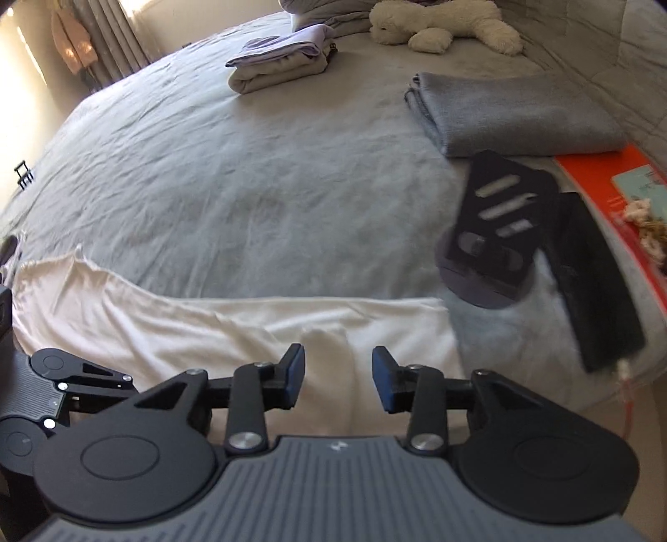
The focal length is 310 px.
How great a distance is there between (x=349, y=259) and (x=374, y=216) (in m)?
0.05

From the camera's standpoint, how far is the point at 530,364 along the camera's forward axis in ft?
0.60

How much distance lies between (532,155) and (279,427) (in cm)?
36.1

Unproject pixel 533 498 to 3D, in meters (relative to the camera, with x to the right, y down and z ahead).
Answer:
(0.034, 0.039, 0.035)

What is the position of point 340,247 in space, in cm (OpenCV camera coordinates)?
(0.3, -2.5, 26.4)

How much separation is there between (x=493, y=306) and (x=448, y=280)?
1.61 inches

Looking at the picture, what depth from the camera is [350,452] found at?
0.170ft

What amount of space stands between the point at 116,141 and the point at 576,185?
907mm

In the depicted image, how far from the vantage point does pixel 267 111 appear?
0.44 meters

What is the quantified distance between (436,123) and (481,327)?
22.1 cm

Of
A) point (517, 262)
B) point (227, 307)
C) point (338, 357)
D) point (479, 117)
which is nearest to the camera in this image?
point (517, 262)

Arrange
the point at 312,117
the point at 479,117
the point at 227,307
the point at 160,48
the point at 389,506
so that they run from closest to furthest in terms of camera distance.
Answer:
the point at 389,506
the point at 227,307
the point at 479,117
the point at 312,117
the point at 160,48

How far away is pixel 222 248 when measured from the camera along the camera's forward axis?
0.29 m

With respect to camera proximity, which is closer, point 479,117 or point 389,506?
point 389,506

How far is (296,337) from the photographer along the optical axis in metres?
0.22

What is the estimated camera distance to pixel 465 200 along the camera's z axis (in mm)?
174

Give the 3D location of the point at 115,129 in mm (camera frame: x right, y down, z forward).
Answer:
(-641, -428, 651)

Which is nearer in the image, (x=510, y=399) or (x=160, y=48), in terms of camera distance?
(x=510, y=399)

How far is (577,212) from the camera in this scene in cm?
22.3

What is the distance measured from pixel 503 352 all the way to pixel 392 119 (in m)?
0.31

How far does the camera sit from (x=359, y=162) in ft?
1.05

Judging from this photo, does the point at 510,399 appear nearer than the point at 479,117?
Yes

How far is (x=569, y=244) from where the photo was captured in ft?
0.69
